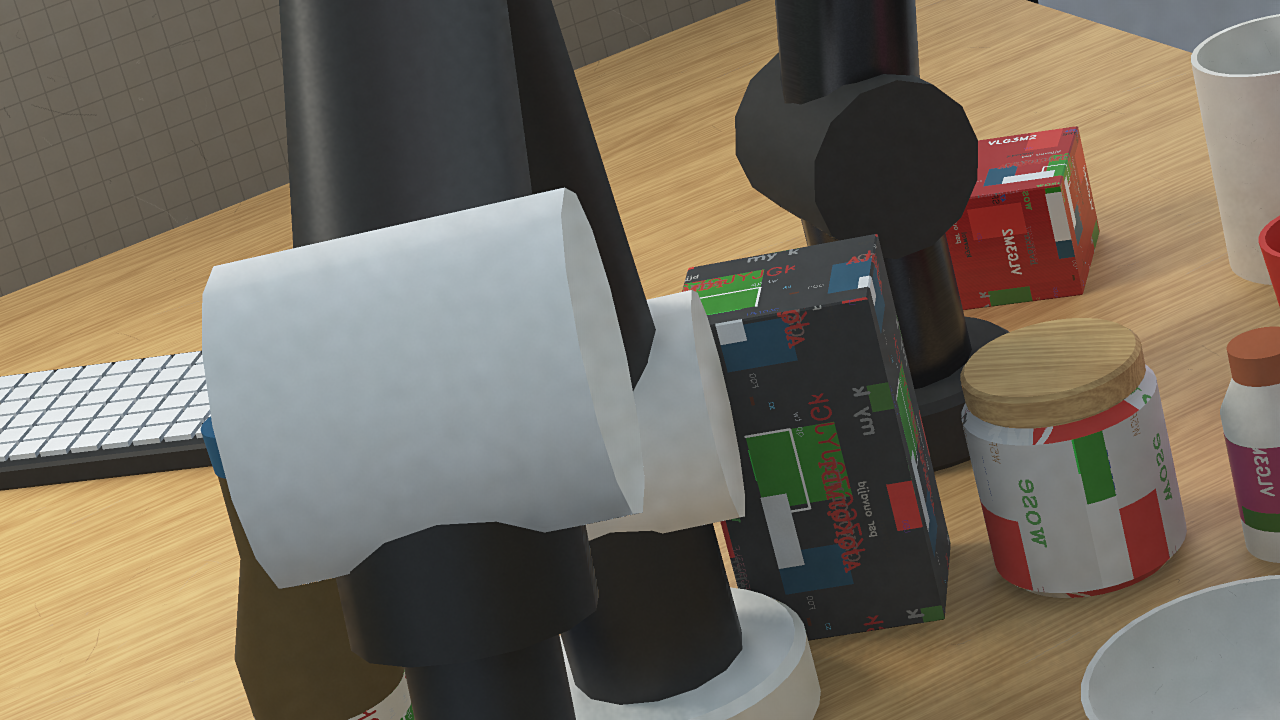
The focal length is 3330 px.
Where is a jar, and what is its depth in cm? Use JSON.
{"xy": [1071, 458], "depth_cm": 138.7}
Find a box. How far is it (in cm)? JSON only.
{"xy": [826, 439], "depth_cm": 140.2}
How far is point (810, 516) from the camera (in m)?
1.418
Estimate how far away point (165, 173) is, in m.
2.141
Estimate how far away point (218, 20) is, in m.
2.129
